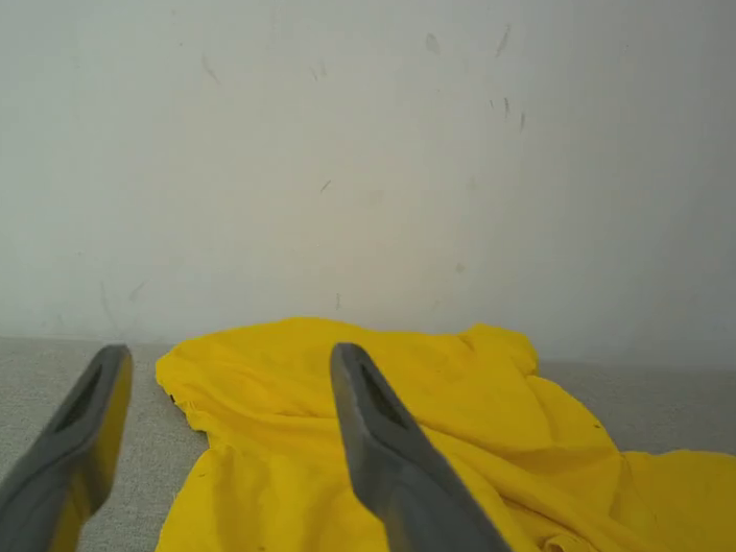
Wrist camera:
Operator: Which lies at a shorter distance from the camera: pixel column 321, row 82 or pixel column 480, row 206?
A: pixel column 480, row 206
B: pixel column 321, row 82
Robot: B
Operator: Depth reading at the pale wall seen at column 253, row 111?
A: 1062 millimetres
B: 2303 millimetres
C: 490 millimetres
Robot: C
Operator: Tell me the distance from the viewpoint to pixel column 302, row 338.
A: 413 millimetres
B: 1846 millimetres
C: 196 millimetres
D: 873 millimetres
Robot: A
Operator: How much distance separates the camera from pixel column 416, row 33?
A: 491 millimetres
B: 339 millimetres
Robot: A
Operator: Along the viewing direction, how far away is pixel column 248, row 160?
A: 258 millimetres
B: 506 millimetres
Robot: B
Operator: Estimate the distance from the camera to pixel column 129, row 312.
A: 1026 millimetres
B: 549 millimetres
Robot: B
Operator: From the viewpoint of this shot, is pixel column 559, row 543 under 570 millimetres away?
A: No
B: Yes
Robot: B
Operator: What distance separates the pale wall seen at column 253, row 111 from pixel column 302, row 338?
A: 231 millimetres
B: 839 millimetres
C: 355 millimetres
D: 546 millimetres
Robot: A
